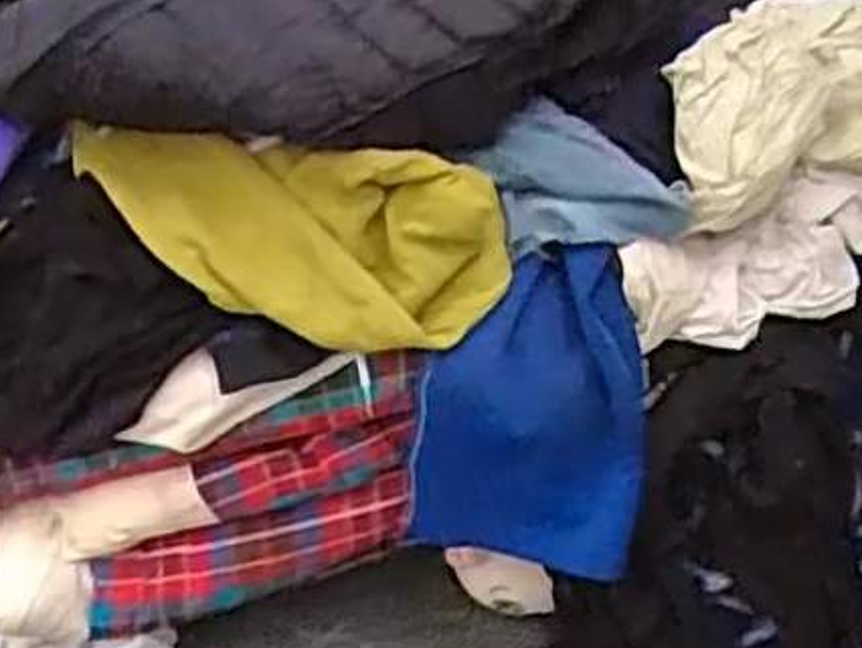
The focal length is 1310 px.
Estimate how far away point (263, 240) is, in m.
0.926
